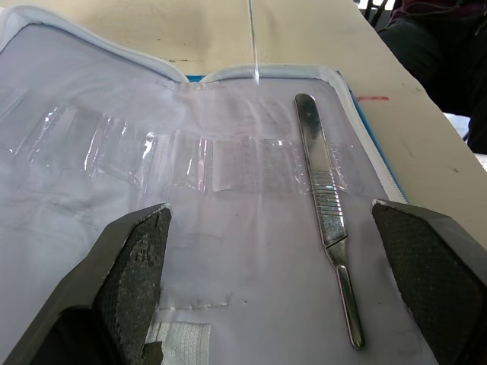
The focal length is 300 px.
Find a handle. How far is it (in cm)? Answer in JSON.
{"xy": [354, 325], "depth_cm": 7.9}
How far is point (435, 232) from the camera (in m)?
0.07
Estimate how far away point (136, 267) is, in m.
0.07
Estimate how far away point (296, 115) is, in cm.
13.8
